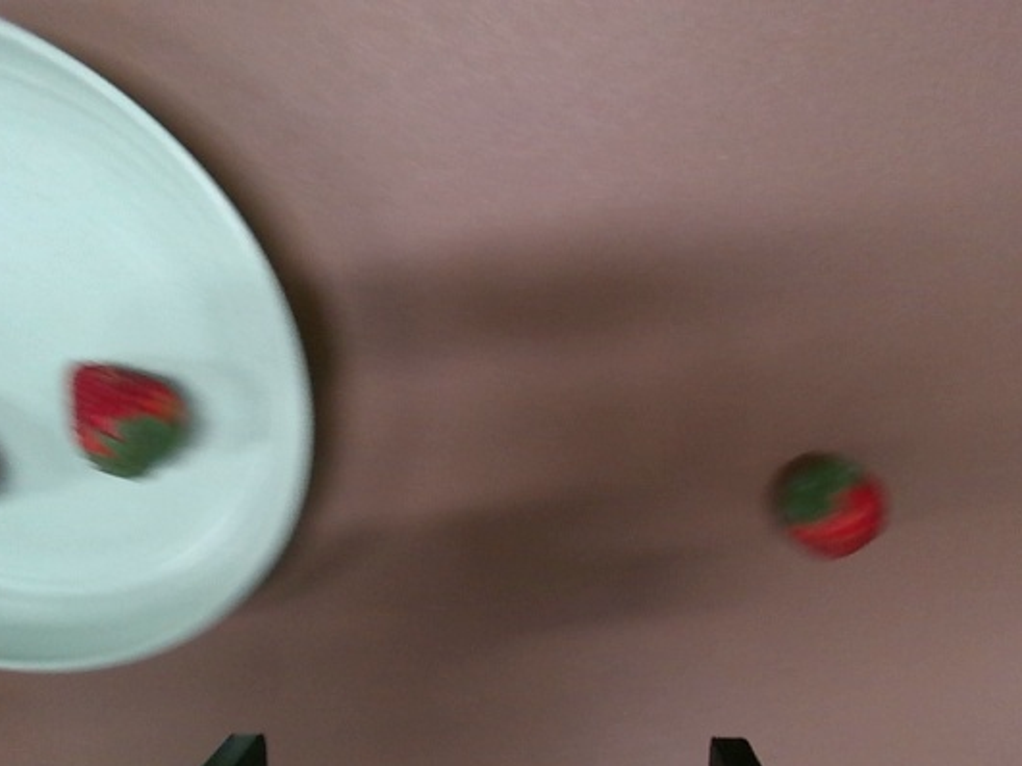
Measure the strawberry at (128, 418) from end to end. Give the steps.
Actual size ≈ 3.3 cm
Edges: (128, 368), (128, 476)
Size in the image = 476 − 368 = 108 px
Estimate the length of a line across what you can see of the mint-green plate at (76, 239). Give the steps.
Actual size ≈ 17.6 cm
Edges: (113, 89), (113, 663)
Size in the image = 663 − 89 = 574 px
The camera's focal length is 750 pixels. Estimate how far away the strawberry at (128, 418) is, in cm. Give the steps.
Depth = focal length × actual size / size in the image = 750 × 3.3 / 108 = 22.9 cm
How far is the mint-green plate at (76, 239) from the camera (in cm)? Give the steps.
Depth = focal length × actual size / size in the image = 750 × 17.6 / 574 = 23.0 cm
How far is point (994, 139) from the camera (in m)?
0.213
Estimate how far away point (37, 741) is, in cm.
29.2
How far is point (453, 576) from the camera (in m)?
0.265
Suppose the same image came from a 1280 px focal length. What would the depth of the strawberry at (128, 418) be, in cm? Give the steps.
Depth = focal length × actual size / size in the image = 1280 × 3.3 / 108 = 39.1 cm
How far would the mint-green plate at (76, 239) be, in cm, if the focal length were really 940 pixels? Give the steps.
Depth = focal length × actual size / size in the image = 940 × 17.6 / 574 = 28.8 cm
